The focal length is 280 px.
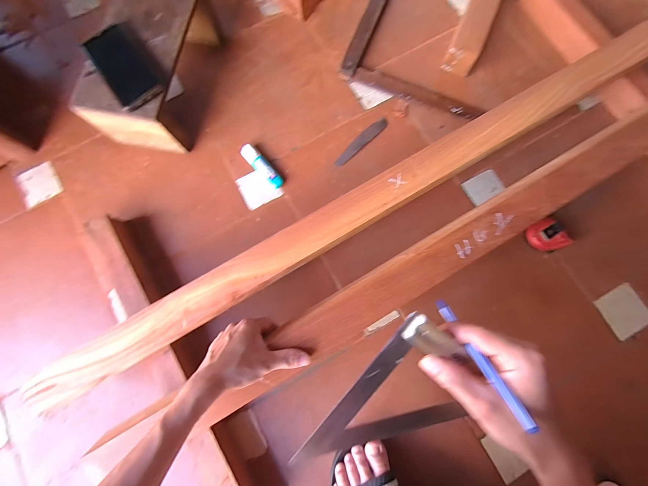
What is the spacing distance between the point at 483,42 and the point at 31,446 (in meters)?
1.066

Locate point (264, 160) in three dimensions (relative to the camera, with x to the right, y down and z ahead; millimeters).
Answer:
(-115, -161, 552)

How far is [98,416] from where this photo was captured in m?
0.480

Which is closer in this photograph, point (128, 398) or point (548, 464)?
point (548, 464)

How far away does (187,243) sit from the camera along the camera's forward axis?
1.733ft

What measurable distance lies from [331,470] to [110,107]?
0.680 meters

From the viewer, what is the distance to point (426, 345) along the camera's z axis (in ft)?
0.880

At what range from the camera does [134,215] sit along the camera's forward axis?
0.530 metres

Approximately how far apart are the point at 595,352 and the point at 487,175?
0.368m

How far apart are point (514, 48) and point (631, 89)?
8.83 inches

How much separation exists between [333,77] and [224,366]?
0.567 meters

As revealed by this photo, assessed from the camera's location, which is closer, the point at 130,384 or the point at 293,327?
the point at 293,327

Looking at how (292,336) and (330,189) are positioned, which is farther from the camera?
(330,189)

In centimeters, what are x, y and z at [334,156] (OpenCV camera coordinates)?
(2.0, -17.0, 56.2)

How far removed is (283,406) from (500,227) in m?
0.455

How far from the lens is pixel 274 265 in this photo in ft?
1.390

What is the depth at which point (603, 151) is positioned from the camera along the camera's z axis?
1.428ft

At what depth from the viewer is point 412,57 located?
588mm

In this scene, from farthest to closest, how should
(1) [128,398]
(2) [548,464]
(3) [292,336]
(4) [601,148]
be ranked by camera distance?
(1) [128,398] > (4) [601,148] > (3) [292,336] > (2) [548,464]

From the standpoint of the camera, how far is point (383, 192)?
439 millimetres

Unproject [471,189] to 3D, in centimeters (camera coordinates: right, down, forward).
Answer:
(28.4, -10.2, 54.7)

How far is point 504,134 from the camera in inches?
17.61

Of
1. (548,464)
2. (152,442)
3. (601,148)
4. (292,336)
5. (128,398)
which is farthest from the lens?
(128,398)
